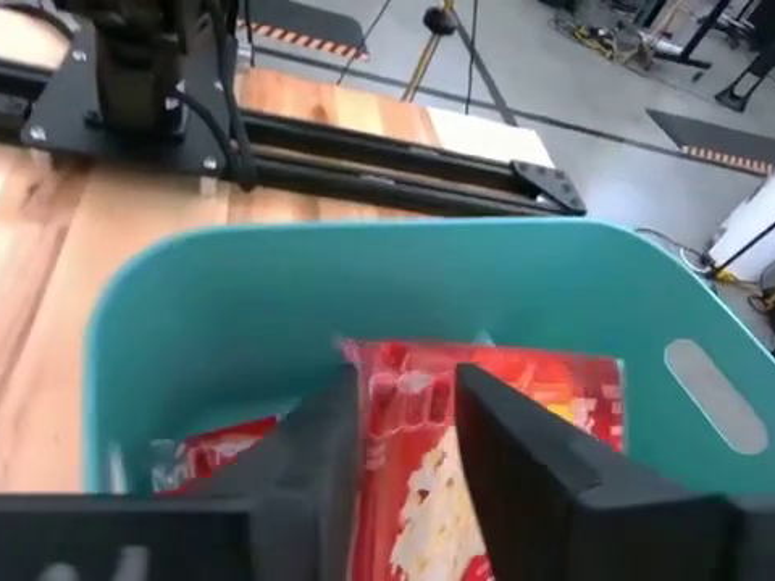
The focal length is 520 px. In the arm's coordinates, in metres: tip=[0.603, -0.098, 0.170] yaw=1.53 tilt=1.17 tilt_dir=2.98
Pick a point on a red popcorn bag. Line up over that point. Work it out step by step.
Red popcorn bag: at (428, 486)
Going straight down, the gripper lands at: (387, 424)
Offset right in the image ≈ 0.012 m
Offset up in the image ≈ -0.010 m
Image right, in the arm's axes = (cos(yaw), sin(yaw)) = (cos(1.53), sin(1.53)) = (0.041, 0.999)
Image up, in the arm's axes = (-sin(yaw), cos(yaw)) = (-0.999, 0.041)
Move = offset right × image right + offset up × image up = 0.012 × (0.041, 0.999) + (-0.010) × (-0.999, 0.041) = (0.010, 0.012) m
Goal = tip + move = (0.603, -0.098) + (0.010, 0.012) = (0.613, -0.086) m
Distance to move = √(0.010² + 0.012²) = 0.016 m
Lined up before moving (within 0.02 m)? 0.016 < 0.02, so yes
